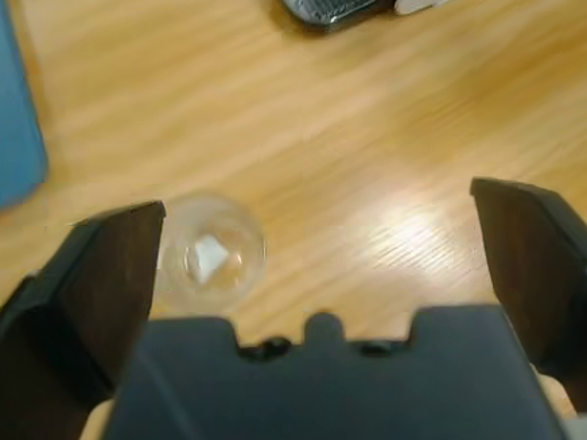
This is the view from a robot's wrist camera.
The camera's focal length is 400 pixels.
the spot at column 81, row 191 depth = 31.4cm.
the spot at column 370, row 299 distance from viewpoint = 32.3cm.
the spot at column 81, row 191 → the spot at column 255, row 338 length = 17.4cm.
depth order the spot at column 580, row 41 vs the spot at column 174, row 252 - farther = The spot at column 580, row 41.
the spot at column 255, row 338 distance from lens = 30.8cm.
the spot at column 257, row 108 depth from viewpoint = 34.0cm.
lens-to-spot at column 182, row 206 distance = 32.0cm.
